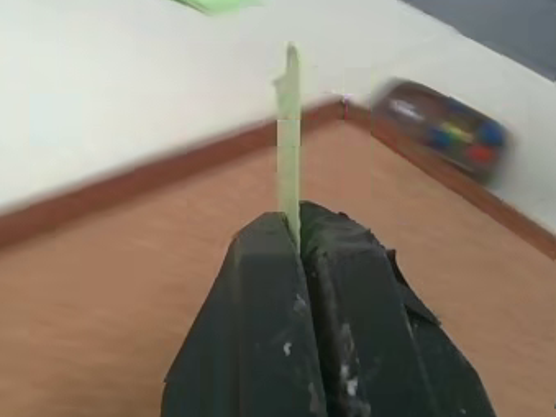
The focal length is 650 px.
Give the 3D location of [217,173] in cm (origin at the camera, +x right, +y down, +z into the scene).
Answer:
(-2.9, -1.7, 30.2)

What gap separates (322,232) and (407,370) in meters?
0.02

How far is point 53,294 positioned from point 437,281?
0.16m

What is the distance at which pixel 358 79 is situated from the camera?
47.1 centimetres

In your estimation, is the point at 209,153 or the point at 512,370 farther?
the point at 209,153

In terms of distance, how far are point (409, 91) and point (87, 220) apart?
26.8 centimetres

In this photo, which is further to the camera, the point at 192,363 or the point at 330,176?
the point at 330,176

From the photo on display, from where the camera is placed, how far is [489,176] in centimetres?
39.9

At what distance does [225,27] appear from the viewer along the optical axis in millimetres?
474

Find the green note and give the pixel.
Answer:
(287,145)

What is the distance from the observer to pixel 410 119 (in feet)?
1.34

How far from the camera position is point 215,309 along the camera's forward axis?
72 mm

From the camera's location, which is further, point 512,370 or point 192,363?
point 512,370

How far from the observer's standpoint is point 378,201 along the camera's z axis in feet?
1.08

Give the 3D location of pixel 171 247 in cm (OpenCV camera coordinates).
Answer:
(-4.2, 1.5, 25.1)

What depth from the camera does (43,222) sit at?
238 millimetres

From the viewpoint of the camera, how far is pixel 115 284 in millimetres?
227

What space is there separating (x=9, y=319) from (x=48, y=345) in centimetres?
1.6
